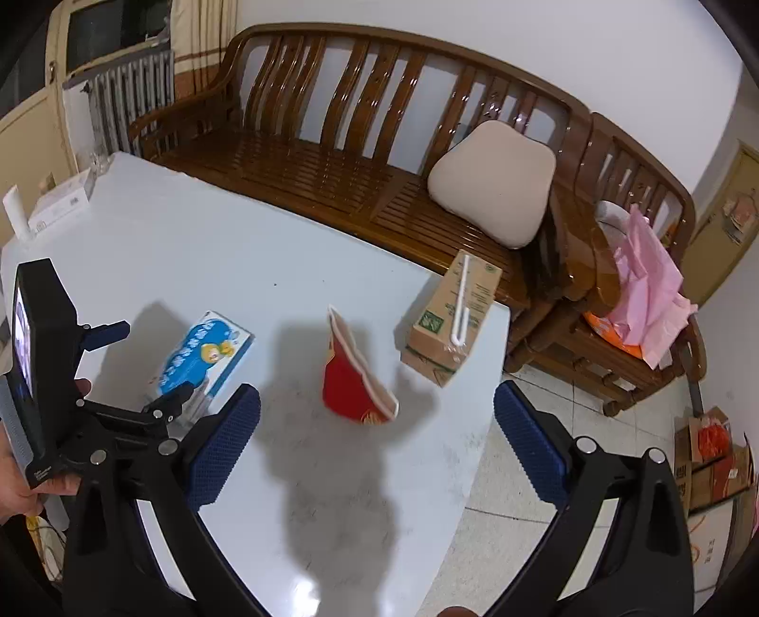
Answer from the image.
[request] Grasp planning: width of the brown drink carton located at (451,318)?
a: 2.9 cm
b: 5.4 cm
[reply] b
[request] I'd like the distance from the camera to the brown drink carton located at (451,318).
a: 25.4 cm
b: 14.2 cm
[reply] a
